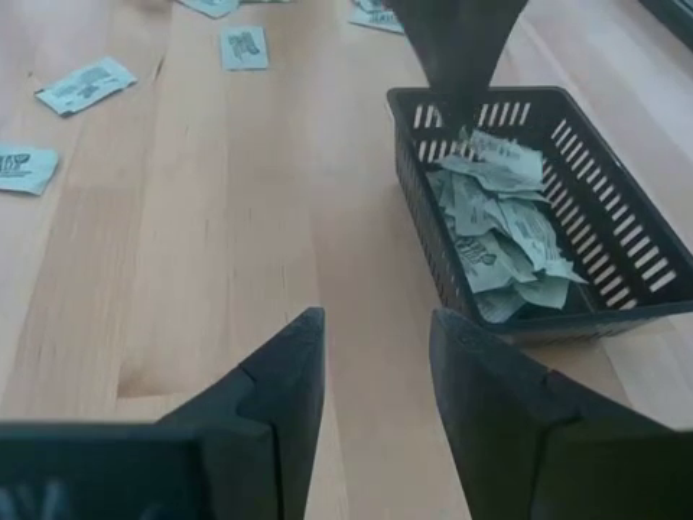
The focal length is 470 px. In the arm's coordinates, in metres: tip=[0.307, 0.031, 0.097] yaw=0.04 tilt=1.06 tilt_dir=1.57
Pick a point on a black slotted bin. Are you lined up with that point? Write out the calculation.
Black slotted bin: at (650, 283)
Where the gripper would land if it went straight down: (344, 472)
Offset right in the picture ≈ 0.144 m
Offset up in the picture ≈ 0.076 m
Picture right, in the arm's axes = (cos(yaw), sin(yaw)) = (cos(0.04), sin(0.04)) = (0.999, 0.040)
Picture up, in the arm's axes = (-sin(yaw), cos(yaw)) = (-0.040, 0.999)
Move = offset right × picture right + offset up × picture up = 0.144 × (0.999, 0.040) + 0.076 × (-0.040, 0.999) = (0.141, 0.082) m
Goal = tip + move = (0.307, 0.031) + (0.141, 0.082) = (0.448, 0.113) m
Distance to move = √(0.141² + 0.082²) = 0.163 m
Lined up (within 0.02 m)? 0.163 ≥ 0.02, so no
